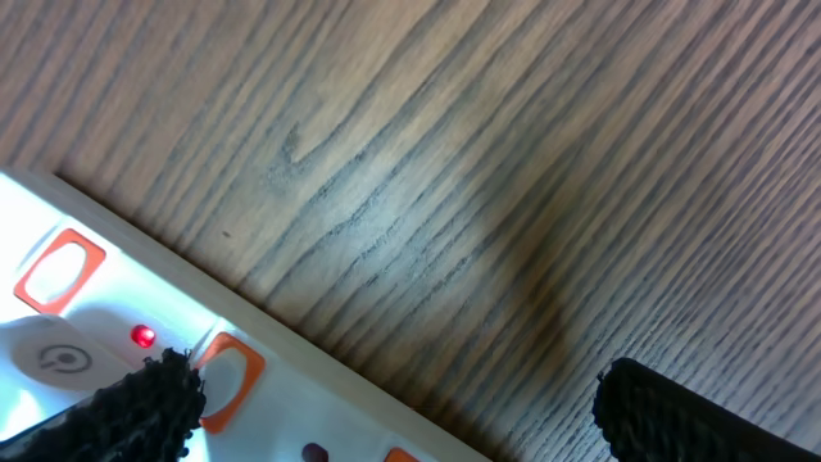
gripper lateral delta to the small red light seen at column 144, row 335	6.8 cm to the left.
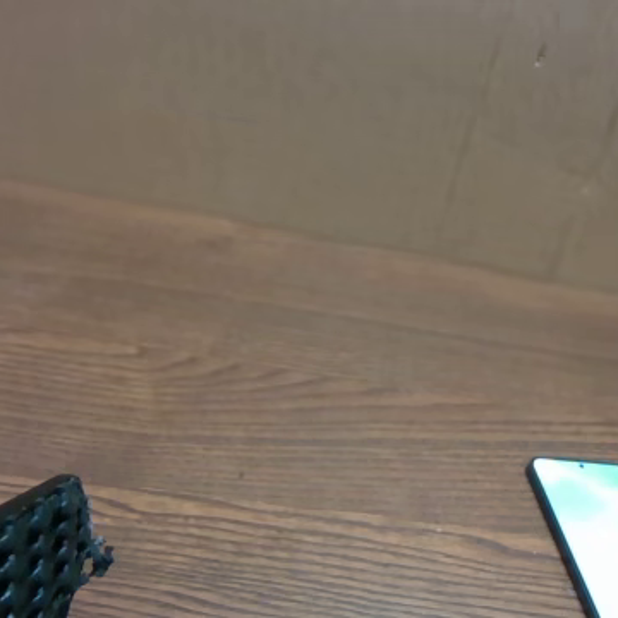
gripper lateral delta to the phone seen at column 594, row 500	14.1 cm to the right.
